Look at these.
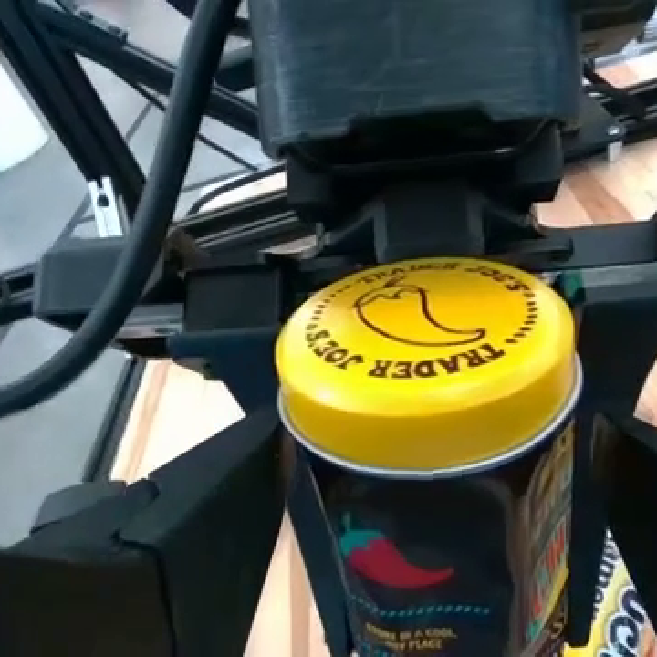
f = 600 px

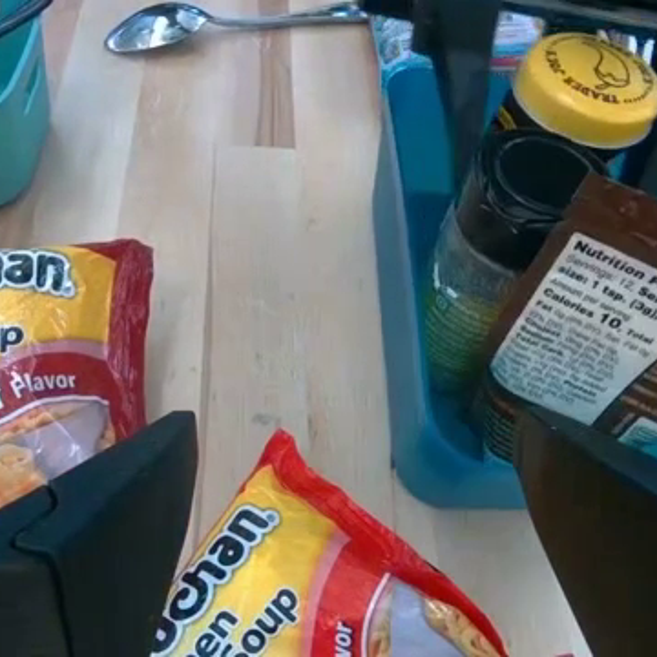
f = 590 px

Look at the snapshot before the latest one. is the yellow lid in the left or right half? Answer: right
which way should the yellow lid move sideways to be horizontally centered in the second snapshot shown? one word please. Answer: left
